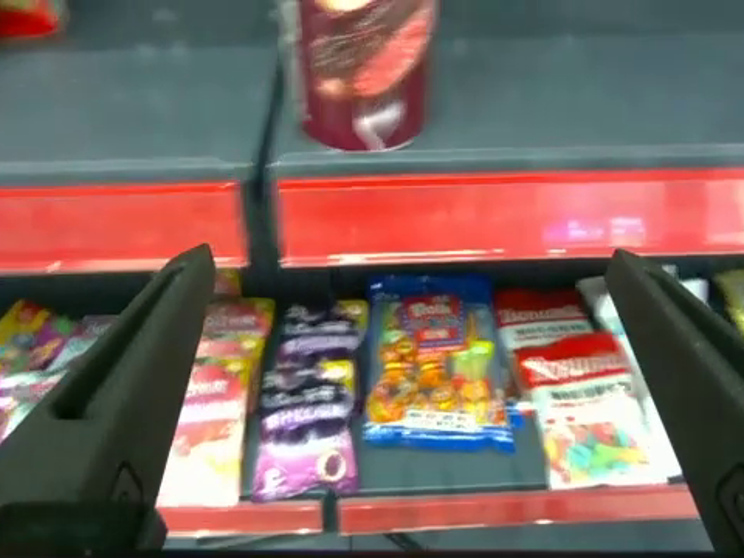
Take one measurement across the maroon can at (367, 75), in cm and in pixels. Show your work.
Real span ≈ 6.2 cm
Edge pixels: (289, 75), (427, 75)
Span in the image = 427 - 289 = 138 px
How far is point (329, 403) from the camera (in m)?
0.572
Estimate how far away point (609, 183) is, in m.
0.223
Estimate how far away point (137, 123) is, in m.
0.252
